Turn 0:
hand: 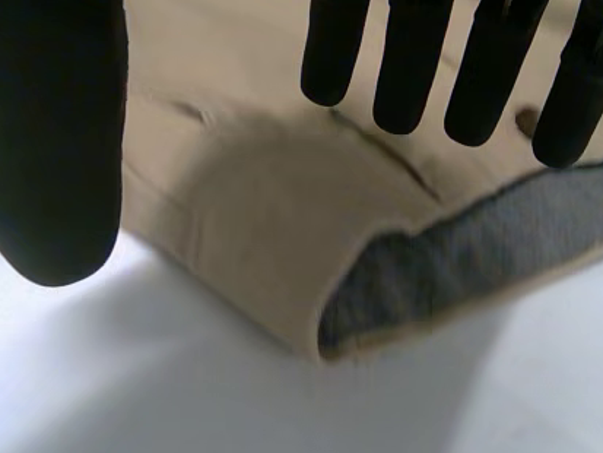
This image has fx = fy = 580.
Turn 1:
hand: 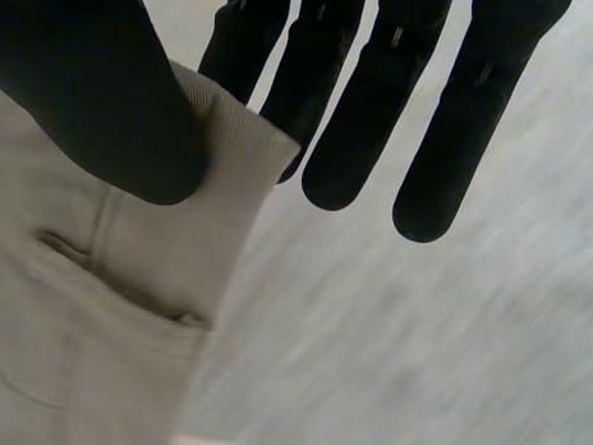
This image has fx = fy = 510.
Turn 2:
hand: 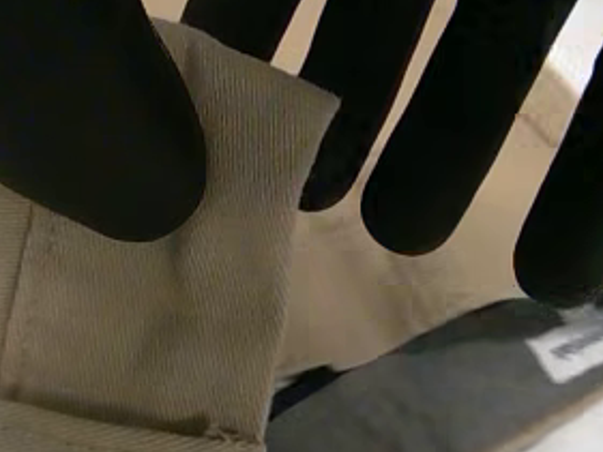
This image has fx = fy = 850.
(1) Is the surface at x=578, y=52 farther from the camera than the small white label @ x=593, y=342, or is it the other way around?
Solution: The surface at x=578, y=52
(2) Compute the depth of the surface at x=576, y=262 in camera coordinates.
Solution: 12.3 centimetres
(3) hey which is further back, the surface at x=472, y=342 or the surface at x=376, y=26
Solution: The surface at x=472, y=342
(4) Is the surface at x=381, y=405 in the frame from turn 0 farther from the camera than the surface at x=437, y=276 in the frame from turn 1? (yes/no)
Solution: No
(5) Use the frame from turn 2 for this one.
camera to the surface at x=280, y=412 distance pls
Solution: 21.5 centimetres
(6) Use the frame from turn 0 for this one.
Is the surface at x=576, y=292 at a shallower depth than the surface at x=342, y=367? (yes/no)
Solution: No
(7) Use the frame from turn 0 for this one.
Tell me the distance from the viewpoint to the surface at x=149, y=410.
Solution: 13.0 centimetres
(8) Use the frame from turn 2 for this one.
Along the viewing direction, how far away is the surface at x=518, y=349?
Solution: 26.2 centimetres
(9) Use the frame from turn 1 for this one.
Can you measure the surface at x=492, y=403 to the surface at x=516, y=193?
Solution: 20.0 centimetres
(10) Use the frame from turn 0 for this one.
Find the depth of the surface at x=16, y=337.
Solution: 13.4 centimetres
